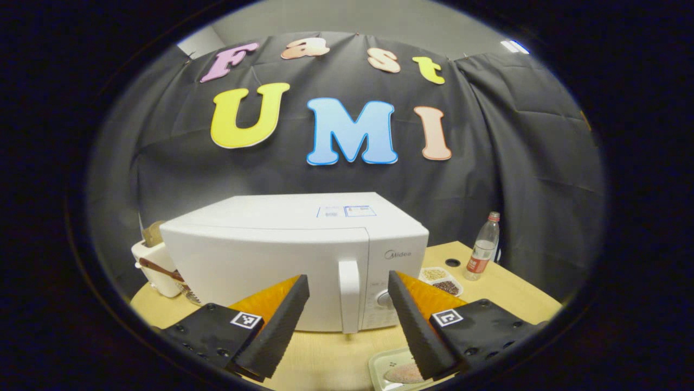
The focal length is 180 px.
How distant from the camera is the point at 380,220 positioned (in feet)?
0.763

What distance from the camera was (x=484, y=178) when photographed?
68.8 centimetres

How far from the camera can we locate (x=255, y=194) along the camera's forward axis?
0.584 metres

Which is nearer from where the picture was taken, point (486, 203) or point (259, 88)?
point (259, 88)

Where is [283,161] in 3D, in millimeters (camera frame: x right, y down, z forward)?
(-232, -157, 595)

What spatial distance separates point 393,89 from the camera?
62.2 centimetres

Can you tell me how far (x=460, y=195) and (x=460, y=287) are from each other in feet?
1.695

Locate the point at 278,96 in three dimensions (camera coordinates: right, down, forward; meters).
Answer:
(-0.276, -0.468, 0.546)

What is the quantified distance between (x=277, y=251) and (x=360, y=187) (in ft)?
1.687

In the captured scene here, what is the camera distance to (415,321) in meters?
0.069

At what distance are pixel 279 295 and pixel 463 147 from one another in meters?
0.945

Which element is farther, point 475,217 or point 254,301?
point 475,217

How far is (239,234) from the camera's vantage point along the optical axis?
177 millimetres

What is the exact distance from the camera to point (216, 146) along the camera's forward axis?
1.670 ft

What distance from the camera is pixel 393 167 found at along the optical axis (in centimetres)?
67.5

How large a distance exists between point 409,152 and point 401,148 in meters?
0.042

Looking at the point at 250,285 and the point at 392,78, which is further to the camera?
the point at 392,78

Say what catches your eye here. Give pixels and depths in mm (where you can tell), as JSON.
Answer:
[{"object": "small pale tray", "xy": [398, 369]}, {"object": "dish", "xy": [442, 278], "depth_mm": 397}, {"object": "round knob", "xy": [384, 300], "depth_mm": 207}, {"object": "microwave oven", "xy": [293, 255], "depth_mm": 181}, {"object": "white container", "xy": [154, 260]}, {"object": "bottle", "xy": [482, 253], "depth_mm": 334}]
